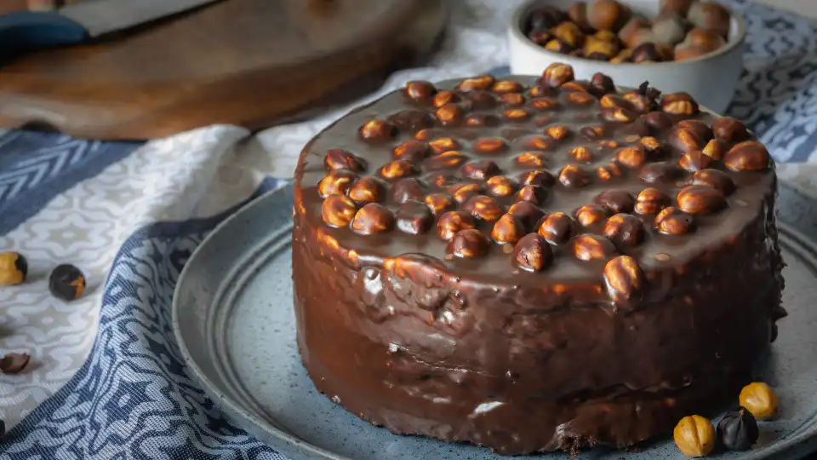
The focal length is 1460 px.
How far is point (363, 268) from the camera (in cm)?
49.0
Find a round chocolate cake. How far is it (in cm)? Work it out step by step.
Location: (534, 261)
Edge pixels: (293, 265), (779, 258)
Span in the image = √((779 - 293)² + (265 - 258)²) = 486 px
Real span ≈ 16.5 cm
Distance from the camera = focal length × real span / span in the image = 1460 × 16.5 / 486 = 49.6 cm
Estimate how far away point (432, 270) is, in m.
0.475
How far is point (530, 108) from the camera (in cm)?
58.0
